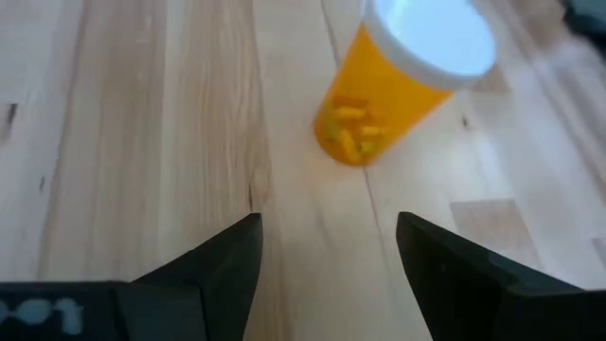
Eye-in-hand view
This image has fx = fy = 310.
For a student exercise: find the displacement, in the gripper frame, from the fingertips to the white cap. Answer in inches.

Right: 1.1 inches, then up: 2.5 inches, then forward: 0.1 inches

